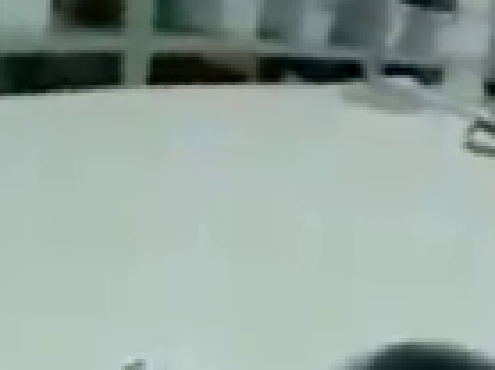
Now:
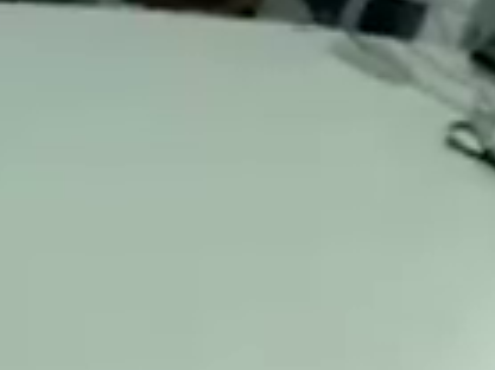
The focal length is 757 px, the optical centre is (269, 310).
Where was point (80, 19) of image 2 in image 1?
[85, 97]
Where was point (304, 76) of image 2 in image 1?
[316, 114]
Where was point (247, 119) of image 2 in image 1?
[263, 143]
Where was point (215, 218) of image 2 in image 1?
[239, 206]
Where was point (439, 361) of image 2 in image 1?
[480, 282]
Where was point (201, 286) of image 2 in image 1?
[229, 248]
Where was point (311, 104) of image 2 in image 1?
[325, 130]
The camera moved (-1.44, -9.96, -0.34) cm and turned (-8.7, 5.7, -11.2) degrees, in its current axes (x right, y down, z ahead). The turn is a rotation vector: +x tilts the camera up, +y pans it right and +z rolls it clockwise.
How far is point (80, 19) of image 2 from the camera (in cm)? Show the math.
In image 1: (85, 97)
Lens distortion: too large to triangulate
Depth by eye ≈ 82.0 cm
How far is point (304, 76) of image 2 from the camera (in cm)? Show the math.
In image 1: (316, 114)
Lens distortion: too large to triangulate
Depth by eye ≈ 95.9 cm
